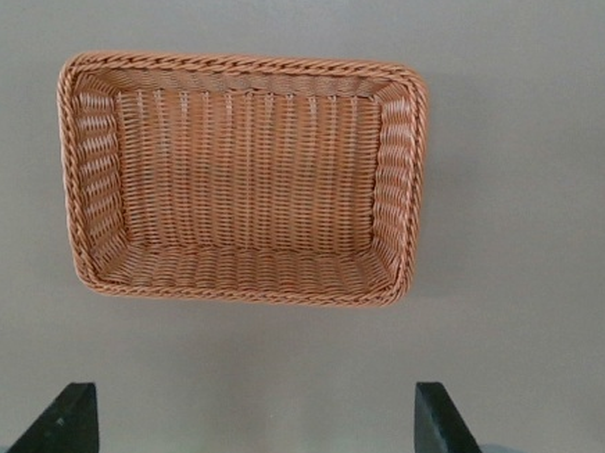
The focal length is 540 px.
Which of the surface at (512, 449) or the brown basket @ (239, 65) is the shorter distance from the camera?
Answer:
The brown basket @ (239, 65)
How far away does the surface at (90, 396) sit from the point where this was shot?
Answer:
14.8 centimetres
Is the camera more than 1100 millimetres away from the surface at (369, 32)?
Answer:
No
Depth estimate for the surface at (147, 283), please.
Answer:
54.7 centimetres
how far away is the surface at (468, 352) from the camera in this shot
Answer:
63.1 centimetres
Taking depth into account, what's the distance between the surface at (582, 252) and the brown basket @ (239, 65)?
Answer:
41.7 centimetres
